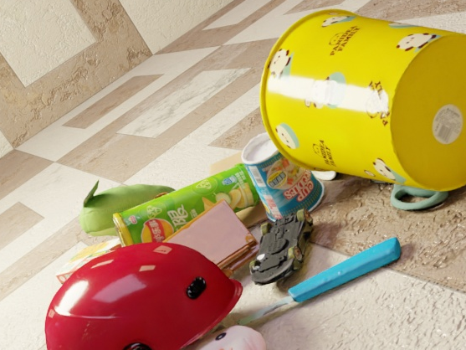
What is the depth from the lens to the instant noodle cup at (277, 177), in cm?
112.0
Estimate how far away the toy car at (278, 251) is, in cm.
100.5
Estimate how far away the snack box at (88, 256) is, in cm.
134.7
